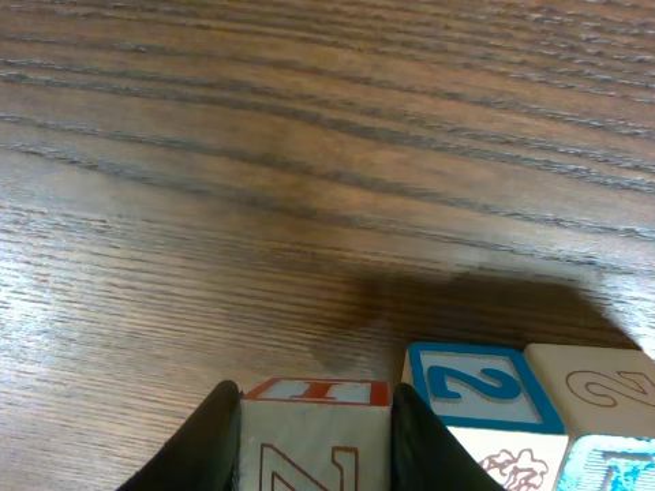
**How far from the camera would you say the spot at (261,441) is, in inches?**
3.2 in

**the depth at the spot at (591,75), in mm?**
91 mm

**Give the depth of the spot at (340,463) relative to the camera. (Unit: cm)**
7.9 cm

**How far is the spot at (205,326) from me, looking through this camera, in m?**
0.119 m

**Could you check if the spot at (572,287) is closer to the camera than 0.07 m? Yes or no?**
No

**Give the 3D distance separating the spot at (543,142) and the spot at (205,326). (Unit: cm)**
9.4 cm

